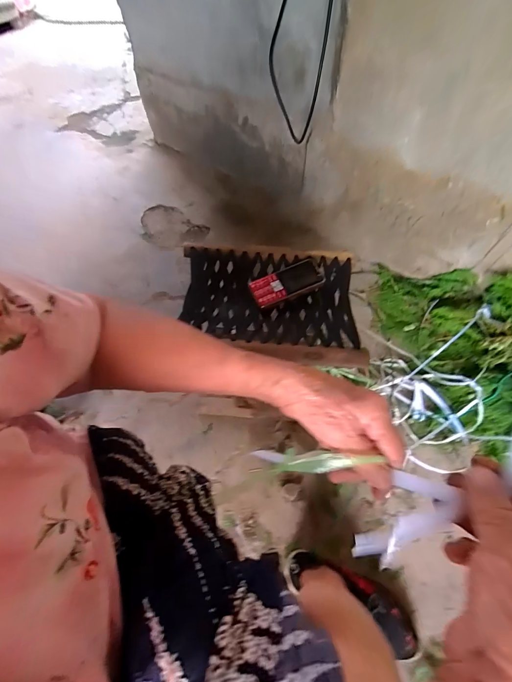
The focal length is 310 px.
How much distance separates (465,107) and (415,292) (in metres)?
0.414

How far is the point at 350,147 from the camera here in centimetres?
81.0

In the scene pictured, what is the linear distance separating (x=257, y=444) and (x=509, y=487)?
1.888ft

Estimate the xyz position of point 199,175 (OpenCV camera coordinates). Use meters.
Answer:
(-0.217, -0.634, 1.182)

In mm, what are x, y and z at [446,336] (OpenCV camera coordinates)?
(492, -11, 794)

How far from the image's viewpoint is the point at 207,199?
110.8 centimetres

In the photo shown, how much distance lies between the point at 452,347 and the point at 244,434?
22.34 inches

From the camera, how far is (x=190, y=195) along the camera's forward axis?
113.7 centimetres

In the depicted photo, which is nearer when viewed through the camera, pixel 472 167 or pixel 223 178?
pixel 472 167

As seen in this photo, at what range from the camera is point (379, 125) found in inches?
29.34

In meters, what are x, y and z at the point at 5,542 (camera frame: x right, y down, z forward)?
(-0.134, 0.108, 0.165)

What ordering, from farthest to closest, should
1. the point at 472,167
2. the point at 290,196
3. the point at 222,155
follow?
the point at 222,155
the point at 290,196
the point at 472,167

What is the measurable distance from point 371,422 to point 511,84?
73.9 centimetres

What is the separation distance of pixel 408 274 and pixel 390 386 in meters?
0.371

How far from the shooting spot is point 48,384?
21.9cm

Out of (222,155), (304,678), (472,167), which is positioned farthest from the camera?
(222,155)

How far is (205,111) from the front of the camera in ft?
3.480

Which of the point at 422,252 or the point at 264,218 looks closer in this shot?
the point at 422,252

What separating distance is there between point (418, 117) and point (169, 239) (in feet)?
2.531

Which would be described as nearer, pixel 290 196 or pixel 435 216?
pixel 435 216

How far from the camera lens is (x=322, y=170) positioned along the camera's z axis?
0.916 meters

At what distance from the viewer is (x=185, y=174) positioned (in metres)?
1.208

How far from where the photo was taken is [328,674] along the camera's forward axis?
0.672 feet
